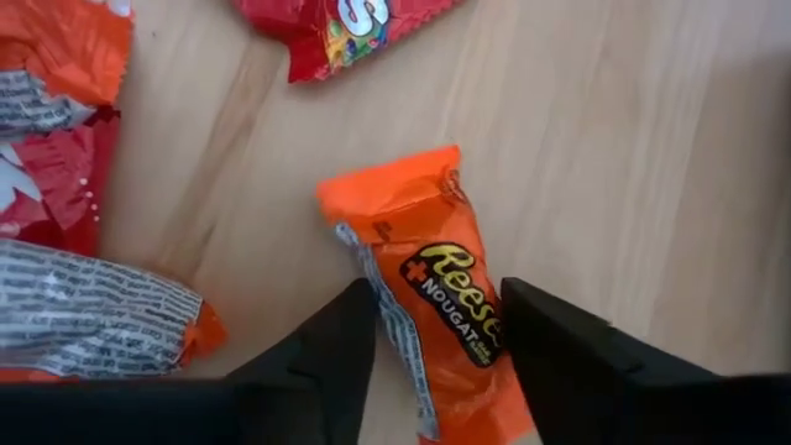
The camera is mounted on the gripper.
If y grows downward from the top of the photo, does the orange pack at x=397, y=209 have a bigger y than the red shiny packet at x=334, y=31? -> Yes.
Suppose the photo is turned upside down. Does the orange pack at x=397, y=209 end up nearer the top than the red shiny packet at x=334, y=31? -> Yes.
